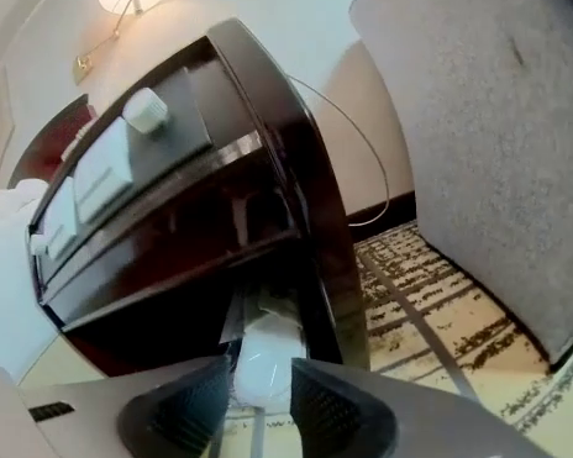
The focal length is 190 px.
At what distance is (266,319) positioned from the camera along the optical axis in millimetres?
254

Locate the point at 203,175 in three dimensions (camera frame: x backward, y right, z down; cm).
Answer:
(-12.2, -5.7, -3.9)

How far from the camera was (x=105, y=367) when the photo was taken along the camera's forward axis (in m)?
0.201

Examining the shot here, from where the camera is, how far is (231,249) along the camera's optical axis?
141 mm

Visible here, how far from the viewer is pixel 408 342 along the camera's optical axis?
0.291m

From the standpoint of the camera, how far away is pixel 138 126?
0.398ft

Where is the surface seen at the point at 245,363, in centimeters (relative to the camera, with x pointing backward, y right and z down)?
(-19.4, -4.8, 16.9)

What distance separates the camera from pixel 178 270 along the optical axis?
0.144m

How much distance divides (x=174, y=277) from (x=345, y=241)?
5.79 inches

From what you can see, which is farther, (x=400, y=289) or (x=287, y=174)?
(x=400, y=289)

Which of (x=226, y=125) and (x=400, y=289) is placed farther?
(x=400, y=289)

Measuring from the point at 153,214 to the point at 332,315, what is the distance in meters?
0.178

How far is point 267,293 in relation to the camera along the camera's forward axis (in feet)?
0.954

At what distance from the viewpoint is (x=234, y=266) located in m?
0.144

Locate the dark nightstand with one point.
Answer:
(171, 212)

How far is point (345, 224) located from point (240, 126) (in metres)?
0.100

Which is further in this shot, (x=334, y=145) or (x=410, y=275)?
(x=334, y=145)

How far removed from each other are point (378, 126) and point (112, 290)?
0.806m
